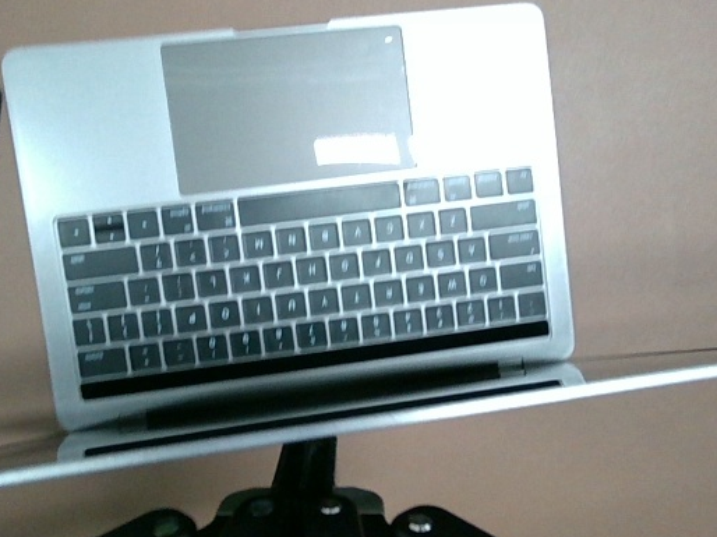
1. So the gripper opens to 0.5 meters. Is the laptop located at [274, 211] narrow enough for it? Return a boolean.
true
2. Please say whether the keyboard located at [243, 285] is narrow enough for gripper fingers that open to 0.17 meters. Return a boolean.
true
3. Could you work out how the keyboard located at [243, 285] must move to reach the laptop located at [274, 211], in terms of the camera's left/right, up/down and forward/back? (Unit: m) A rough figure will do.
0.02 meters to the right, 0.04 meters up and 0.00 meters back
